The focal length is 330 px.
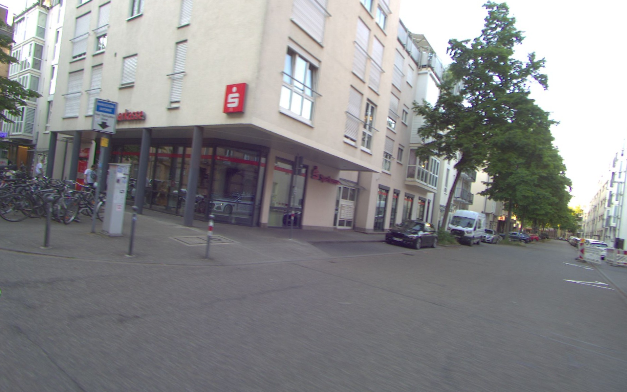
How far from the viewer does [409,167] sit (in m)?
25.6

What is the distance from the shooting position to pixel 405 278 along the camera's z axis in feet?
26.6

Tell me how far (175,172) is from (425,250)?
43.8ft

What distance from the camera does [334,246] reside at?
12.9m

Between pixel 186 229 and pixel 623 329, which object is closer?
pixel 623 329

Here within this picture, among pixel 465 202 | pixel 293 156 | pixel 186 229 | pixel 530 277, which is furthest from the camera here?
pixel 465 202

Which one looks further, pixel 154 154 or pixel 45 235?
pixel 154 154

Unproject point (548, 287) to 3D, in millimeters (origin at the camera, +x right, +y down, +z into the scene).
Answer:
(6781, 2544, 9539)

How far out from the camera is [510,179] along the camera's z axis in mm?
36249

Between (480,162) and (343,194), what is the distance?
8188 mm

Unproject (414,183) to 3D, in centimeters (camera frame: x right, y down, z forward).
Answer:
(758, -91, 2502)

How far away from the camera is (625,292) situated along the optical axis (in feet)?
34.3

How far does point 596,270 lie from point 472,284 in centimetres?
1376

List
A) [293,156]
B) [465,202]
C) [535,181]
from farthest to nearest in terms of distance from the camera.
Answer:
[465,202], [535,181], [293,156]

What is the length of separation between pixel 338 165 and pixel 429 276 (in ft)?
29.5

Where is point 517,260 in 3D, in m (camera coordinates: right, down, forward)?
(10.80, 3.27, 17.62)

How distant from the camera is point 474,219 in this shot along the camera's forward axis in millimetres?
26308

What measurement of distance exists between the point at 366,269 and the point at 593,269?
16590 millimetres

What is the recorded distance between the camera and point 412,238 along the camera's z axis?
1670 centimetres

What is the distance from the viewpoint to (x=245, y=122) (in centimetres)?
957

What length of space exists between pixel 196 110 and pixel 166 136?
472 cm

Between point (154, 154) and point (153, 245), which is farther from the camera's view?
point (154, 154)

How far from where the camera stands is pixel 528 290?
28.7ft
